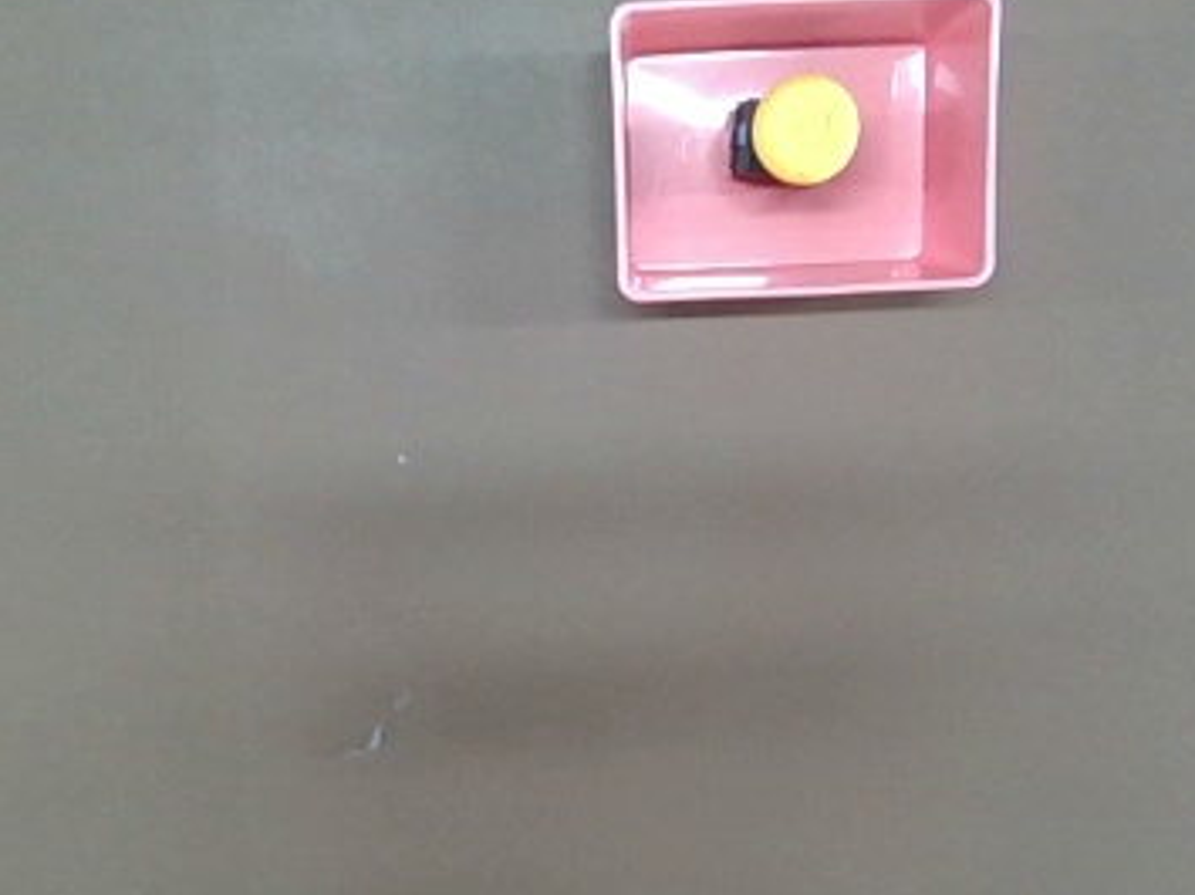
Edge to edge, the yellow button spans 4.0 centimeters.
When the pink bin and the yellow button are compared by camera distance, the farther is the pink bin.
